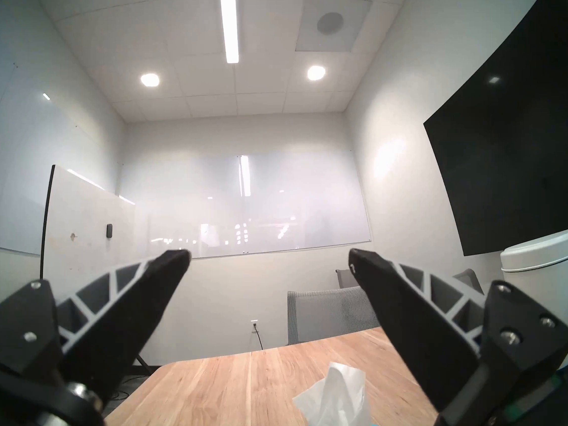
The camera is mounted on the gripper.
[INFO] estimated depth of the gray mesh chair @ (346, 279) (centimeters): 254.6
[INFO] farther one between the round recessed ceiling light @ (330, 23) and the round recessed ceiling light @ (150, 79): round recessed ceiling light @ (150, 79)
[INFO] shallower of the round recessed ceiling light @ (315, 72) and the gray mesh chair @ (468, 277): gray mesh chair
